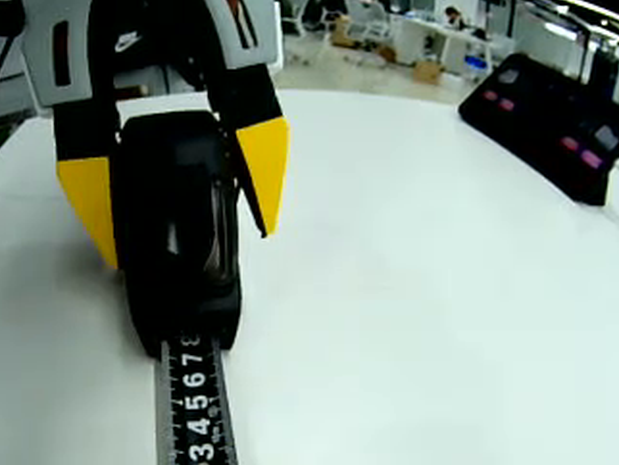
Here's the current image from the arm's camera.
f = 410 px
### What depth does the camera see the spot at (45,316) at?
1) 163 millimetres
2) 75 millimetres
1)

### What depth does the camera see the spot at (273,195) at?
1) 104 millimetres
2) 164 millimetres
2)

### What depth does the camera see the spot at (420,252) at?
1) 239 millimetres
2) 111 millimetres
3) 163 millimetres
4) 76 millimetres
1)

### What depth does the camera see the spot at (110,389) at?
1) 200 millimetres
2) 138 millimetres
2)

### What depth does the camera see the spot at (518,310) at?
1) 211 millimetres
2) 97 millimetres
1)

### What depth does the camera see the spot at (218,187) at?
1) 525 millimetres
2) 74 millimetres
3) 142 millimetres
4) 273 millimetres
3)

